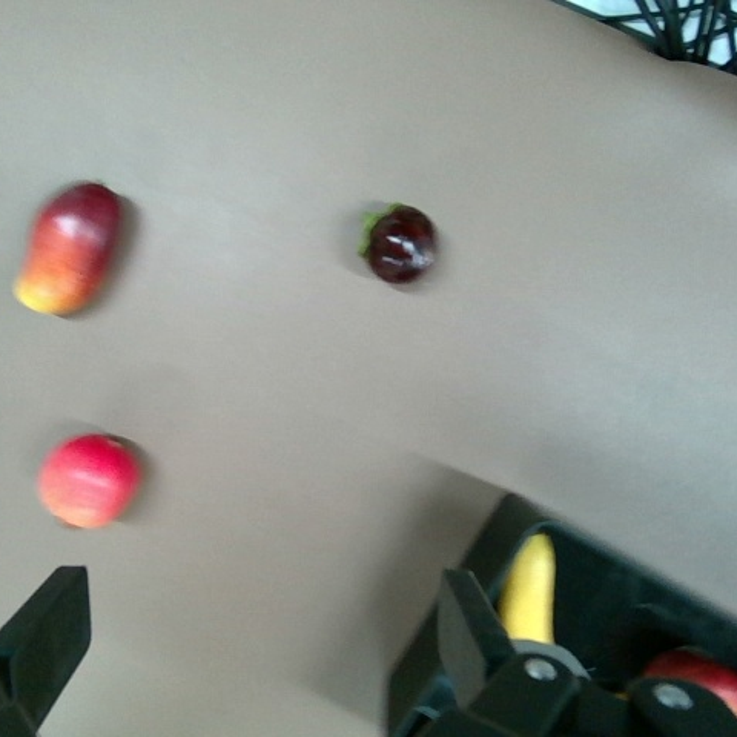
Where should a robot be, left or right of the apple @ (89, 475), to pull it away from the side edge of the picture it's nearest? Right
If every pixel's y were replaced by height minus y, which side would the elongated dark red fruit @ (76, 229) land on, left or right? Left
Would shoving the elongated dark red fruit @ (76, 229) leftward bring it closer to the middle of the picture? No
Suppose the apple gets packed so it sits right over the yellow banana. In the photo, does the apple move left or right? Right
